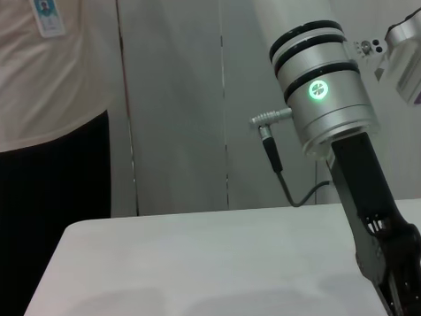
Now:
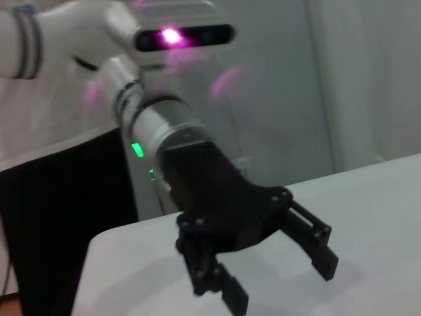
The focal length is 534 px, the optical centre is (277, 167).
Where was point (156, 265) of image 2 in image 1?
[129, 259]
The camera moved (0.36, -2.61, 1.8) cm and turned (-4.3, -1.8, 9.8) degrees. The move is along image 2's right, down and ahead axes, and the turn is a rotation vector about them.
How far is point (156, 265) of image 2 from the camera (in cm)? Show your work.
Same point in image 1: (129, 259)
Lens distortion: small
Corrected for the turn = (129, 259) rotated by (4.3, 1.8, -9.8) degrees = (162, 240)
Shift in y = 240 - 265 = -25 px
Pixels from centre = 240 - 167 = 73 px
Depth = (focal length × move down - pixels from centre × move ahead) / shift = (534 × (-2.61) - 73 × 1.8) / (-25) = (-1393.74 - 131.4) / (-25) = -1525.14 / (-25) = 61.0 cm
